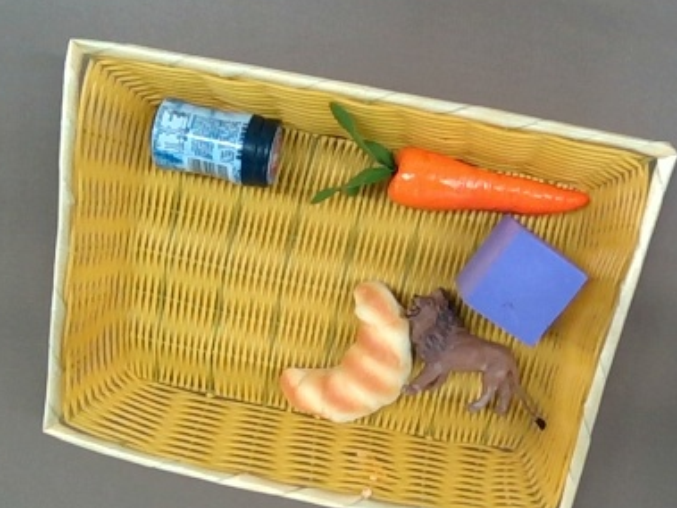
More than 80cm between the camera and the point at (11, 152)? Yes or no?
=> No
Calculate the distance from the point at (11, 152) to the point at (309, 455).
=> 31.7cm
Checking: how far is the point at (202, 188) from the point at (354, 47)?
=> 15.0cm
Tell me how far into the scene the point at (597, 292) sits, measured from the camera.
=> 46.8cm
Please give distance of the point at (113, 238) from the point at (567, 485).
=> 37.3cm
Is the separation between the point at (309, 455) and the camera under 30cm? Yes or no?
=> No
